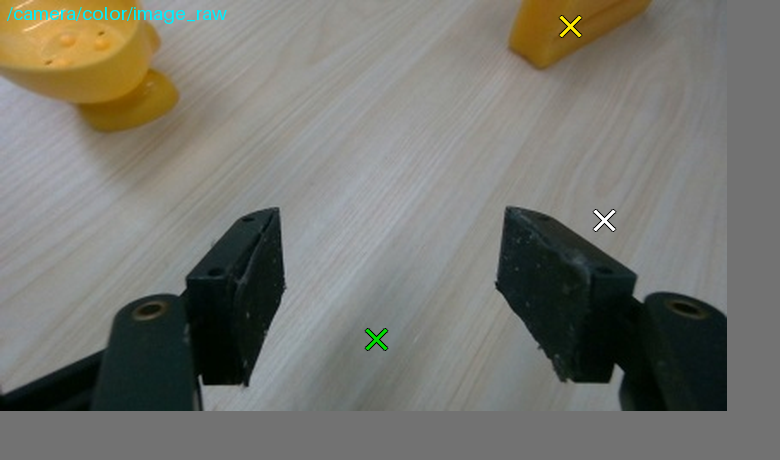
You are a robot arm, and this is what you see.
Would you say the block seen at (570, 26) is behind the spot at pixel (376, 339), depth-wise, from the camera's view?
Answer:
Yes
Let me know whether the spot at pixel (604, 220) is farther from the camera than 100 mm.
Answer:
Yes
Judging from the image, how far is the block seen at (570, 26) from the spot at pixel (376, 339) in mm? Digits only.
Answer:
210
